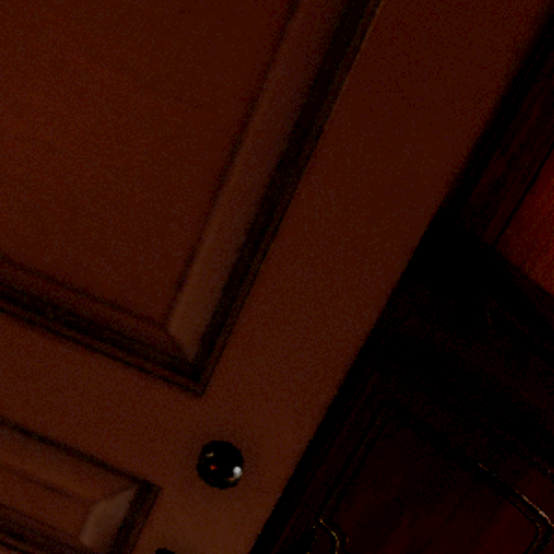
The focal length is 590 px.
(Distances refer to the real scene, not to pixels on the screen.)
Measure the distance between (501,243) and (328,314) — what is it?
0.82 meters

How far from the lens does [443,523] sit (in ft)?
3.33

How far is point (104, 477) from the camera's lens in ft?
2.71

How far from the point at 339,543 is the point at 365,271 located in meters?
0.58

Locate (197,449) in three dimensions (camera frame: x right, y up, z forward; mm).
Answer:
(-105, -212, 776)

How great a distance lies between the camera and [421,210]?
0.63 meters

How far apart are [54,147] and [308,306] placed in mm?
335

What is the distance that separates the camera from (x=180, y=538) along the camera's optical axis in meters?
0.84

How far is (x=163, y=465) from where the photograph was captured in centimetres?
79

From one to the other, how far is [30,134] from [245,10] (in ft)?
0.89

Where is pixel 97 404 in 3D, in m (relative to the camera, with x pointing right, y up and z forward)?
(-0.23, -0.16, 0.76)

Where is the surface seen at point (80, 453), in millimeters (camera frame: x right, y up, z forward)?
(-272, -235, 820)

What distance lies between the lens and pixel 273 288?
2.23 feet

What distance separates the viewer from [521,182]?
1.31 m

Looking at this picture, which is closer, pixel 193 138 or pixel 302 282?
pixel 193 138

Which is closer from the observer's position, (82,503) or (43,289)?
(43,289)

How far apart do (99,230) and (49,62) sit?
0.19 m

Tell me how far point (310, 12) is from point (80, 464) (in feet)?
2.13

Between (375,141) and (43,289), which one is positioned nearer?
(375,141)

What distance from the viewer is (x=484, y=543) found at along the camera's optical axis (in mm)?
1026

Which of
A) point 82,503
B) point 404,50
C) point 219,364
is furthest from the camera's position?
point 82,503

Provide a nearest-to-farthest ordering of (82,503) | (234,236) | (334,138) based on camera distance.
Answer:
(334,138) → (234,236) → (82,503)

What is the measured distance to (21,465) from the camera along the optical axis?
812 mm
